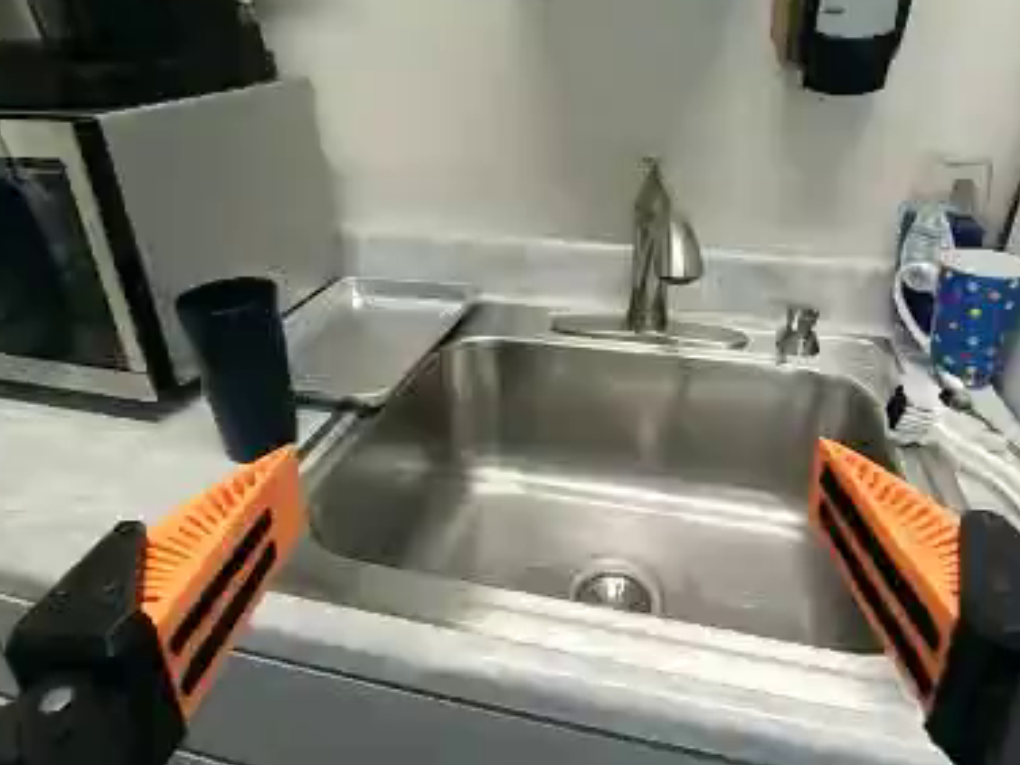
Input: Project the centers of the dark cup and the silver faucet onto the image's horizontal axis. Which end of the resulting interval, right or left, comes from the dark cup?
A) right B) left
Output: B
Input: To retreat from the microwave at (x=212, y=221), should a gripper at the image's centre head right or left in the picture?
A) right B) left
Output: A
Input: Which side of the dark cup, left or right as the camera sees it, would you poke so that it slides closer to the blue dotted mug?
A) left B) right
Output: A
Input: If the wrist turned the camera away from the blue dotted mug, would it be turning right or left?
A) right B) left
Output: B
